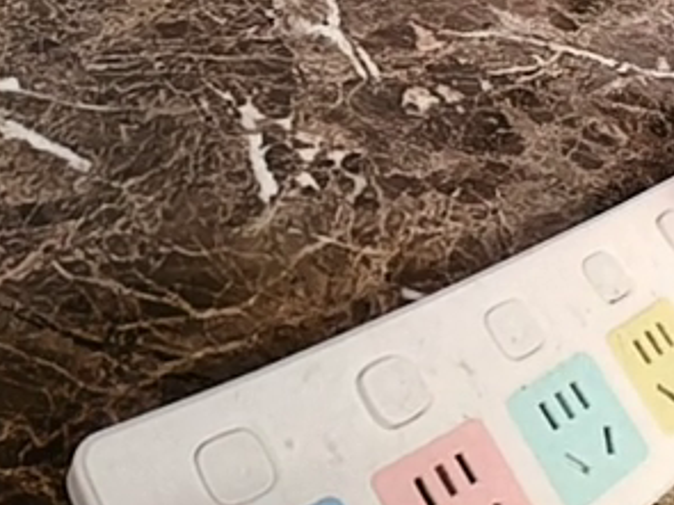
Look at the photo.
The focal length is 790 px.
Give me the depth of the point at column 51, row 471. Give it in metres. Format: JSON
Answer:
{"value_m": 0.172}
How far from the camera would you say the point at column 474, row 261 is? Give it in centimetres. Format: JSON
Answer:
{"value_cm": 24.9}
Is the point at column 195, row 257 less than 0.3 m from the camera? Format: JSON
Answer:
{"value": true}
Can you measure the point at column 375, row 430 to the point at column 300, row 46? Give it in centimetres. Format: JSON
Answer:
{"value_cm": 15.6}
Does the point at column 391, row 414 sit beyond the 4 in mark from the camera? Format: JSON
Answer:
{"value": true}
